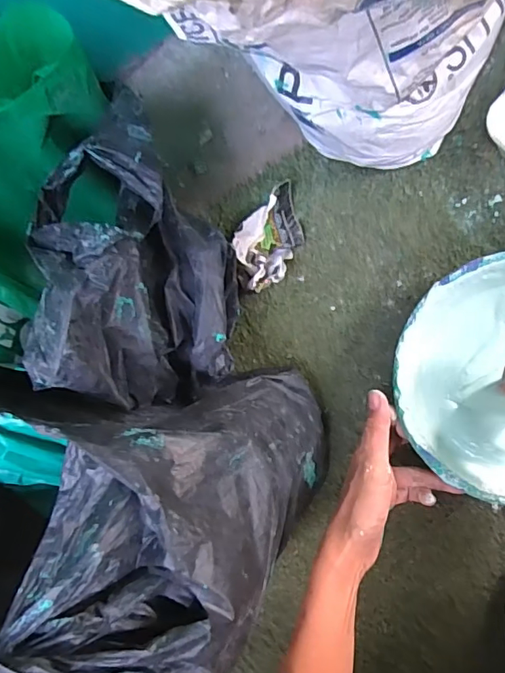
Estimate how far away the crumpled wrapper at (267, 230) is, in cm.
48.5
